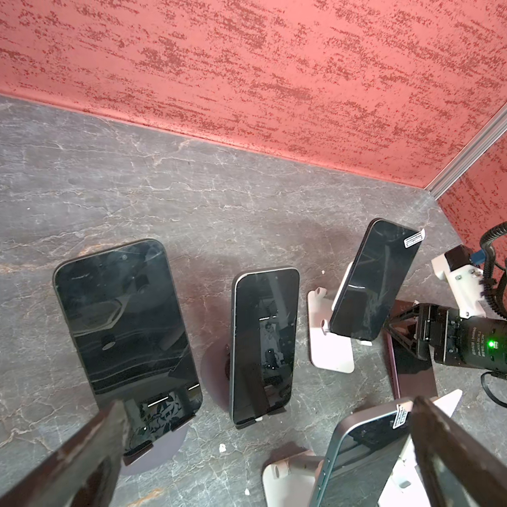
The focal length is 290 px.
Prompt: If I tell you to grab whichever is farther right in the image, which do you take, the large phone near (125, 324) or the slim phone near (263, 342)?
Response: the slim phone

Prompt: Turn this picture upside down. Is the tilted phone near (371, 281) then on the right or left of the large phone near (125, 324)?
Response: left

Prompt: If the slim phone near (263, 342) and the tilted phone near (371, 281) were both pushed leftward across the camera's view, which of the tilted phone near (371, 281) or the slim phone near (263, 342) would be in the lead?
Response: the slim phone

